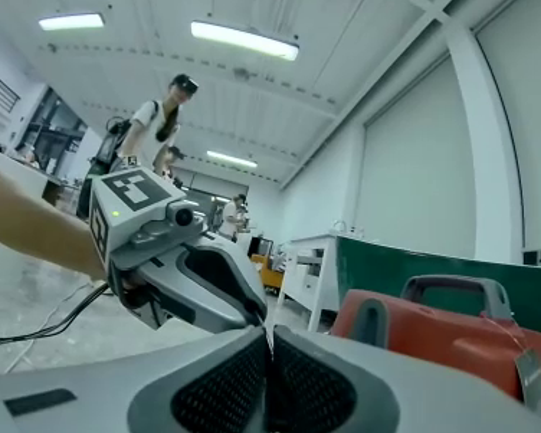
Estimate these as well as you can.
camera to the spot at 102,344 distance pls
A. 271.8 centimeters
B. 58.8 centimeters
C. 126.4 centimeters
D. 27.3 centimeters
B
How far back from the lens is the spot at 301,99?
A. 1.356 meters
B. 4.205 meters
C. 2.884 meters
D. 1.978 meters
C
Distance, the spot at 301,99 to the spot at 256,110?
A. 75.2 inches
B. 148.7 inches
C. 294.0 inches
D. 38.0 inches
D
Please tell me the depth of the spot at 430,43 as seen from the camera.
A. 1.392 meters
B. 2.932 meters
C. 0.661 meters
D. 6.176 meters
A
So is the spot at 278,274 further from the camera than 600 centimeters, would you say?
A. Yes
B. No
B
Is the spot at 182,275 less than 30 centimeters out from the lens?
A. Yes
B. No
A
